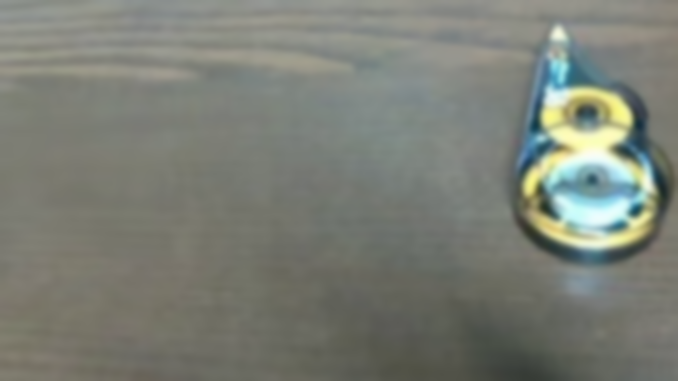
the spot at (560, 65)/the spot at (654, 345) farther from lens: spot at (560, 65)
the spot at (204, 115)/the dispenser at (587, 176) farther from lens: spot at (204, 115)
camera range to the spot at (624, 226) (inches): 9
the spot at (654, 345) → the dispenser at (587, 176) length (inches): 2
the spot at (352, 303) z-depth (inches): 10
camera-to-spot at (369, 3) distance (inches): 13
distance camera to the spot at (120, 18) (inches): 14
